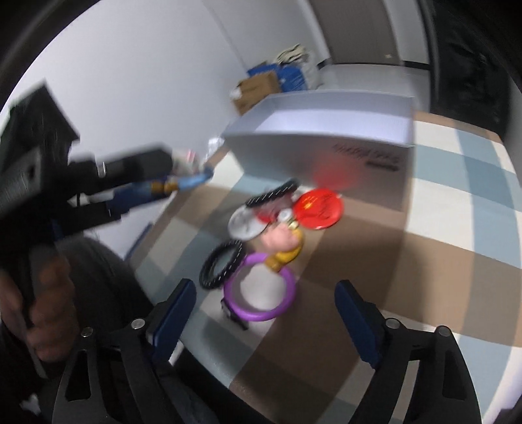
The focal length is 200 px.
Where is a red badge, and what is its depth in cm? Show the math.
Location: (319, 208)
Opposite edges: (296, 219), (340, 199)
Apparent size = √((340 - 296)² + (219 - 199)²) = 48 px
Actual size ≈ 3.9 cm
Depth = focal length · actual size / apparent size = 200 · 3.9 / 48 = 16.2 cm
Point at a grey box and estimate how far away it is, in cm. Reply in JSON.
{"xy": [348, 143], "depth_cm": 10.9}
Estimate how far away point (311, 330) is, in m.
0.110
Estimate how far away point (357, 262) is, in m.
0.124
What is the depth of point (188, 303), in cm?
9.2
